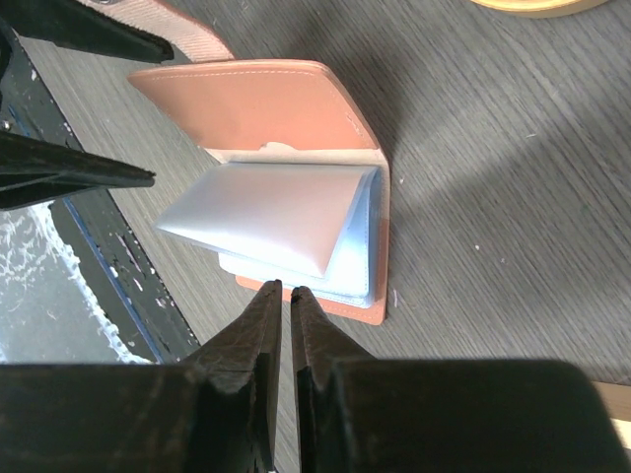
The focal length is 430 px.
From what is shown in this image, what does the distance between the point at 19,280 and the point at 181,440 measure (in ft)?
1.871

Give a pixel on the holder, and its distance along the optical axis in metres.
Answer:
(275,212), 0.196 metres

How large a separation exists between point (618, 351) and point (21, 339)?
64.5 cm

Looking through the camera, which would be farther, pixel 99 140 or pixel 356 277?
pixel 99 140

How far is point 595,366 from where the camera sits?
18.0 cm

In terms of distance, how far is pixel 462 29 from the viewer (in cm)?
17.0

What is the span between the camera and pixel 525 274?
184 mm

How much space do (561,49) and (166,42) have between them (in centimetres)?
16.8

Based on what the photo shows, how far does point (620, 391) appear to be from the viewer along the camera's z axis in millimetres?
173

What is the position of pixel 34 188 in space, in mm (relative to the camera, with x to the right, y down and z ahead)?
(-133, -23, 193)

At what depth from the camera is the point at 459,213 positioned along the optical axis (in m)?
0.192

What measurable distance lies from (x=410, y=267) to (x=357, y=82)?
9.2 centimetres

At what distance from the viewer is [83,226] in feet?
1.220

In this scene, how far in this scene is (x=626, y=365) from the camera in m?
0.174

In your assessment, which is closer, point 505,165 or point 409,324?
point 505,165

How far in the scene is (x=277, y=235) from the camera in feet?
0.614

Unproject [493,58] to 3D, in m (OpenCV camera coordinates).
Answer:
(0.068, -0.068, 0.167)

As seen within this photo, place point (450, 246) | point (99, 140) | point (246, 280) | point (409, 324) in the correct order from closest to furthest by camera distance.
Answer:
point (450, 246) < point (409, 324) < point (246, 280) < point (99, 140)
